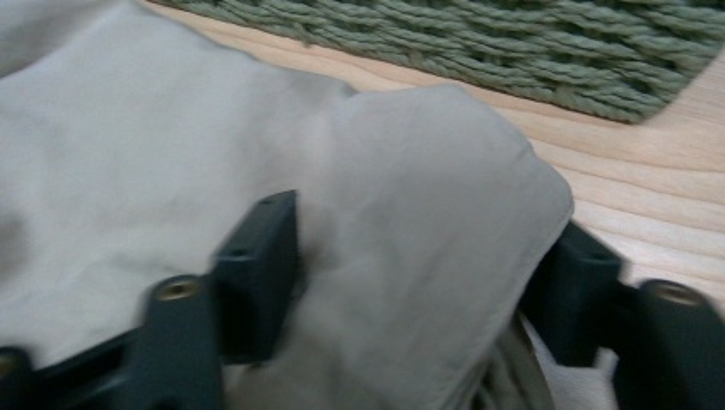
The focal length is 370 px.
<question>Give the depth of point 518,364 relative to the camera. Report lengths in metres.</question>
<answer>Close to 0.076 metres.</answer>
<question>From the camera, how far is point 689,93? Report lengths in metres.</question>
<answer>Point 689,93 sits about 0.135 metres away.</answer>
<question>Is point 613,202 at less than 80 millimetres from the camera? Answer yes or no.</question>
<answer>No</answer>
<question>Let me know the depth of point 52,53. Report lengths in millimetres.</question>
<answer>Estimated at 137 millimetres.</answer>
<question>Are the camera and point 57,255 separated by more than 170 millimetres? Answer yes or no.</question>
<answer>No</answer>
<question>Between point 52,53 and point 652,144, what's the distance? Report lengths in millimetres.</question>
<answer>217 millimetres or so.</answer>
